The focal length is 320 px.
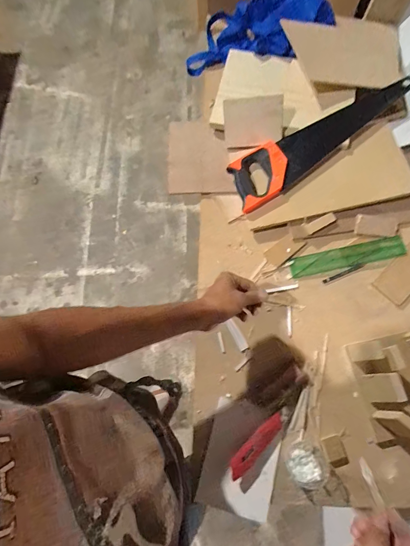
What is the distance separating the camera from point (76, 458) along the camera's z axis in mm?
271

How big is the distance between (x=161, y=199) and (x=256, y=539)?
151.2cm

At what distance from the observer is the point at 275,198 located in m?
0.689

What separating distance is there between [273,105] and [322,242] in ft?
1.006

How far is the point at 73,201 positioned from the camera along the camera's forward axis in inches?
66.48

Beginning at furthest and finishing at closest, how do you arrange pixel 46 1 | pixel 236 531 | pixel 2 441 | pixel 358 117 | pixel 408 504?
pixel 46 1
pixel 236 531
pixel 358 117
pixel 408 504
pixel 2 441

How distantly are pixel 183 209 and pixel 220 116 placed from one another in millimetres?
886

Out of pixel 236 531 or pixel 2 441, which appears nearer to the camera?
pixel 2 441

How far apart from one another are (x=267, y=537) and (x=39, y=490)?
1.332m

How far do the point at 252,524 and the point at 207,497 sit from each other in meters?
0.880

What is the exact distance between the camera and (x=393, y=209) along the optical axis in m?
0.686

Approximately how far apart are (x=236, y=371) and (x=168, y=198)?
1.167 m

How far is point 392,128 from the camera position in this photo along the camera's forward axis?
729 mm

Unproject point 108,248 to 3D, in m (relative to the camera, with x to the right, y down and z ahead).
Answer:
(-0.467, -0.118, 1.567)

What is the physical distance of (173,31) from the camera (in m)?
1.596

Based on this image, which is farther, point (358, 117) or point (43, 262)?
point (43, 262)

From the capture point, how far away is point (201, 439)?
57.3 centimetres

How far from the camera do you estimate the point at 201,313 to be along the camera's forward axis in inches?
18.76

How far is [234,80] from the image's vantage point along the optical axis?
73.1 cm

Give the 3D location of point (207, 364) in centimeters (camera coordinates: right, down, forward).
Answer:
(0.6, 18.2, 61.9)

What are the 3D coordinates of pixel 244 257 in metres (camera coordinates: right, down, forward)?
(0.087, -0.033, 0.681)

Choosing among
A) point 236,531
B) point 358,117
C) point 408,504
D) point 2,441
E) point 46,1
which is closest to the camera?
point 2,441

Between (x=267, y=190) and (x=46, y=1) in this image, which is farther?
(x=46, y=1)
